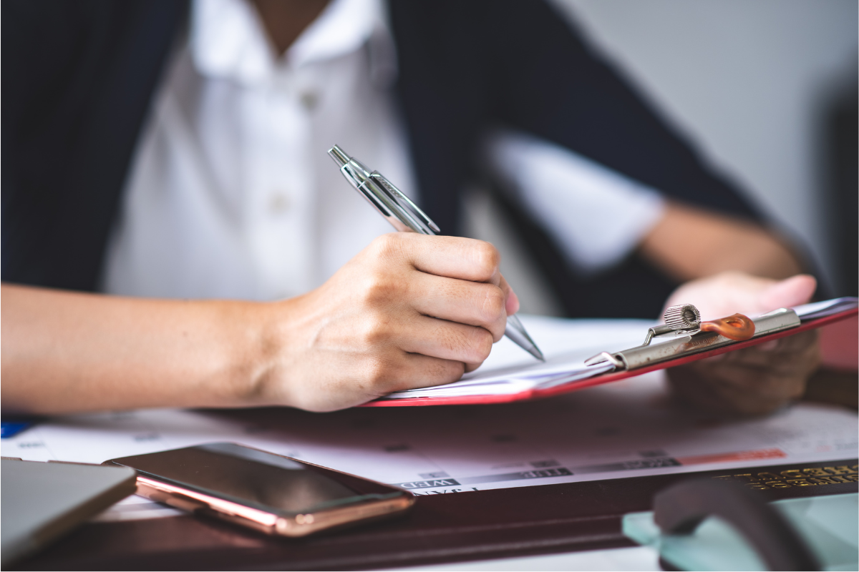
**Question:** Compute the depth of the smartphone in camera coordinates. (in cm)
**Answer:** 31.4

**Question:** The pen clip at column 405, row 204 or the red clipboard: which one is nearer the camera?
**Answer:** red clipboard

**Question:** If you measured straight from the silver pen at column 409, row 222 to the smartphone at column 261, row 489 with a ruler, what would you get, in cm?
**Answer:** 15.4

